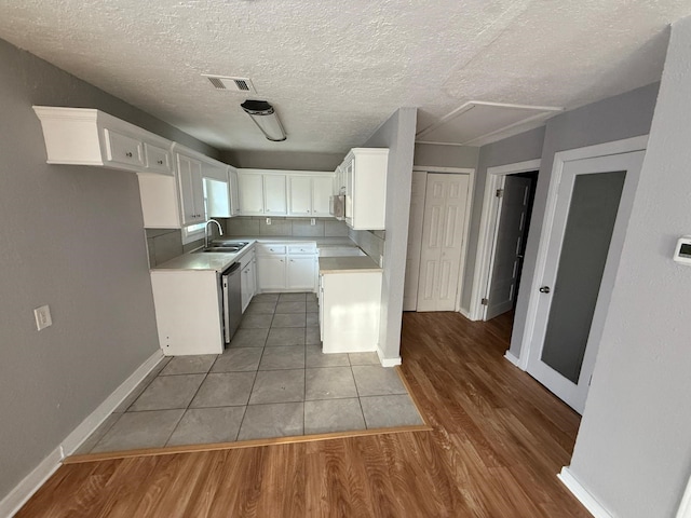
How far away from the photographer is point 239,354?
298cm

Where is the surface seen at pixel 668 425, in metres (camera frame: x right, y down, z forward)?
(1.39, 0.72, 1.19)

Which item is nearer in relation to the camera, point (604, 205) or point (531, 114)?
point (604, 205)

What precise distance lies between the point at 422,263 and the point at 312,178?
7.85 ft

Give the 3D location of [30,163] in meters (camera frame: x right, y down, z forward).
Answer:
(-1.81, -0.55, 1.59)

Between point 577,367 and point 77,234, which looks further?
point 577,367

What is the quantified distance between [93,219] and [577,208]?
3.81 metres

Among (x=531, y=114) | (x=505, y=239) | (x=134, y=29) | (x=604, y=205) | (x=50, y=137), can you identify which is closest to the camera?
(x=134, y=29)

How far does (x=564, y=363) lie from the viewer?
2.41 metres

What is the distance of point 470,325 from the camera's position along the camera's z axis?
152 inches

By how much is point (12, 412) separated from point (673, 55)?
3662 millimetres

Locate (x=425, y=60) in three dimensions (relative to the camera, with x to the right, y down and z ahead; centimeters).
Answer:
(47, -115, 160)

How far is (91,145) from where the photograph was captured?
172 cm

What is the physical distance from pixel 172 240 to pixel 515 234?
4.49m

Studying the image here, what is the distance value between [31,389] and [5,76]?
173 centimetres

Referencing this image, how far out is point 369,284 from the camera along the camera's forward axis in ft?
9.74

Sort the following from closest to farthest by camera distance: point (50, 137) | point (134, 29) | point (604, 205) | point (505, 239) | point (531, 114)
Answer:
point (134, 29) → point (50, 137) → point (604, 205) → point (531, 114) → point (505, 239)

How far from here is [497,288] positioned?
13.1 feet

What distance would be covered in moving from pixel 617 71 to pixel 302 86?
1.98 m

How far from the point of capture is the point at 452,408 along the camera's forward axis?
2279 mm

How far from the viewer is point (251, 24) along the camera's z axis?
4.26 ft

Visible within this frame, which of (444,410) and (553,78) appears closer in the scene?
(553,78)

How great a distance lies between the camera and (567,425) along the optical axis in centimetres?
213
